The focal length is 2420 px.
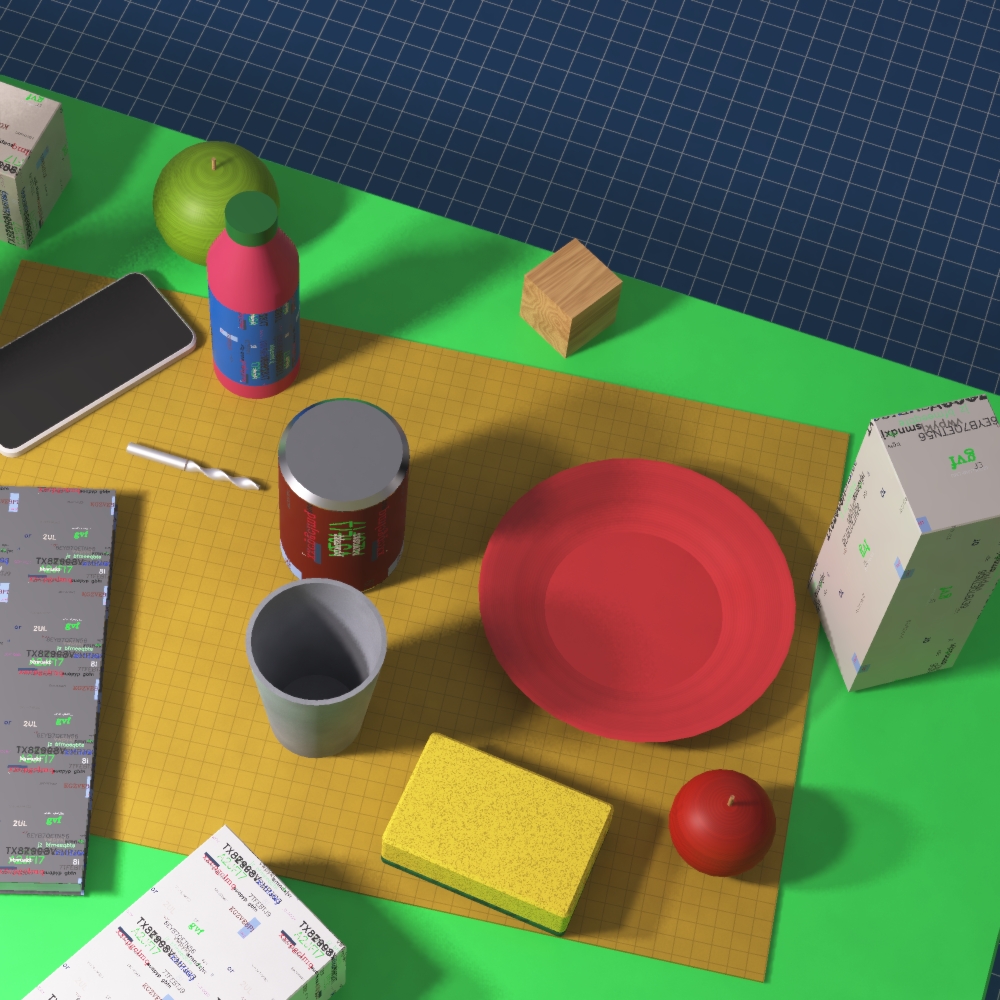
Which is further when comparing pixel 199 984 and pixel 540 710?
pixel 540 710

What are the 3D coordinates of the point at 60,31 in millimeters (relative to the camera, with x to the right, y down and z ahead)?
(-440, -469, 2422)

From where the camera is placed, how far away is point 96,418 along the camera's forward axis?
148.5 cm

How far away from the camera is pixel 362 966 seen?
1328mm

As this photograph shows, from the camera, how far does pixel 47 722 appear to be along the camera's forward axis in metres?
1.363

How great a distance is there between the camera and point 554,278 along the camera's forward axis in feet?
4.942

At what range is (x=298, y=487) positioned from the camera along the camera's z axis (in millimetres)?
1346

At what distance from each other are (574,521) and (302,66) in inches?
42.78

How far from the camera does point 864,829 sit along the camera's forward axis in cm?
138.8

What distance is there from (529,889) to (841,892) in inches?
7.25

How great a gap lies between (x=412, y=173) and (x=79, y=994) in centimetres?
126.4

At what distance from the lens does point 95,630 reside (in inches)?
54.85

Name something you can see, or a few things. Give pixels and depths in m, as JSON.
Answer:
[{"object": "phone", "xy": [86, 359], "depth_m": 1.495}, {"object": "block", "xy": [570, 298], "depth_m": 1.500}]

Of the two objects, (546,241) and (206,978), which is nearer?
(206,978)

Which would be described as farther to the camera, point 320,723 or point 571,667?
point 571,667

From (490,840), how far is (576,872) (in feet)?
0.165

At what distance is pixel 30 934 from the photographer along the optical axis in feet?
4.346

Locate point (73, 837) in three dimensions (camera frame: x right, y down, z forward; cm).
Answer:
(-23.5, 18.6, 133.1)
